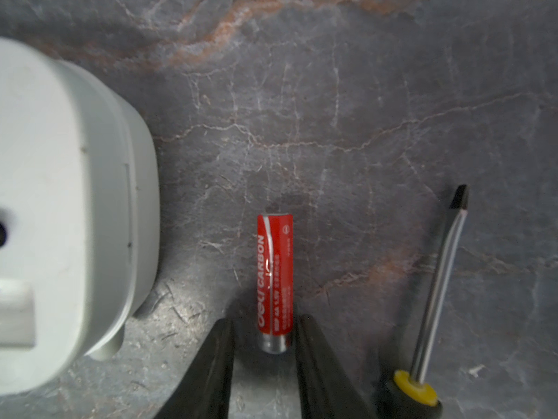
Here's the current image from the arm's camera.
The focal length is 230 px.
Prompt: lateral delta fingertips to the screwdriver
Roughly is fine. Spell it out.
Response: Two inches to the right.

Prompt: Camera frame question: should the TCP go up or down to point at the red battery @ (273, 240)?
Response: Up.

